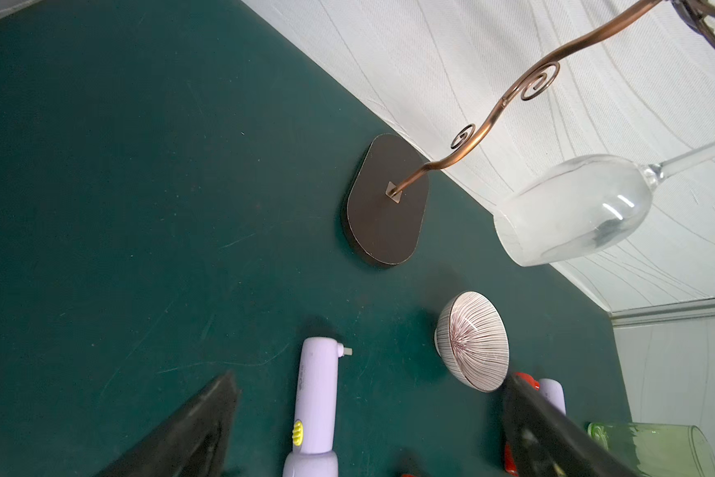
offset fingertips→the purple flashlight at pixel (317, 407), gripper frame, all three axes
left: 1.8 inches, down: 5.7 inches, forward: 3.5 inches
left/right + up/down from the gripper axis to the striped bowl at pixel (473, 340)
right: 5.8 inches, down: 8.3 inches
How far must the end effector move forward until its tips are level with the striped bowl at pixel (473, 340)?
roughly 8.8 inches
